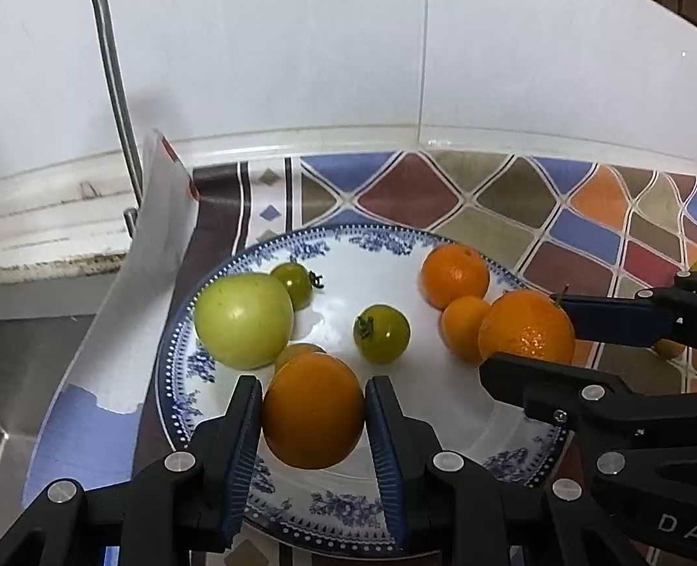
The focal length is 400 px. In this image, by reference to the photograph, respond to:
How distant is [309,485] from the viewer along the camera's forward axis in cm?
14.9

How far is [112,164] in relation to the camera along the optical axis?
1.004ft

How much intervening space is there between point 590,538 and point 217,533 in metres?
0.070

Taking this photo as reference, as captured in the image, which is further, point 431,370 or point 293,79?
point 293,79

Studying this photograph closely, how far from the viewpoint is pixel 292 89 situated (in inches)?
11.86

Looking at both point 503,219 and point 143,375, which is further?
point 503,219

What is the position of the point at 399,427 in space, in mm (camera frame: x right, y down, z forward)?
(13, 35, 92)

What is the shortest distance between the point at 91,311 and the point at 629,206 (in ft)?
1.759

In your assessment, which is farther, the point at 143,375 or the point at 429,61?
the point at 429,61

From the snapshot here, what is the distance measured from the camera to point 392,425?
0.304 ft

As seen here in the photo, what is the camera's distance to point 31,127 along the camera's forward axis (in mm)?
265

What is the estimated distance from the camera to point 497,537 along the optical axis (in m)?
0.055

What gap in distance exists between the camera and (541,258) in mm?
291

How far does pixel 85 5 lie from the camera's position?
21.3cm

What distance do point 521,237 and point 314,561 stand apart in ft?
0.929

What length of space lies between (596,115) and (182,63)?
409mm

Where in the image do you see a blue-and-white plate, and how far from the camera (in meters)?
(213, 371), 0.192 meters

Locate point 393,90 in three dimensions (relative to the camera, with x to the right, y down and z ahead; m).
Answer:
(0.041, -0.164, 0.314)
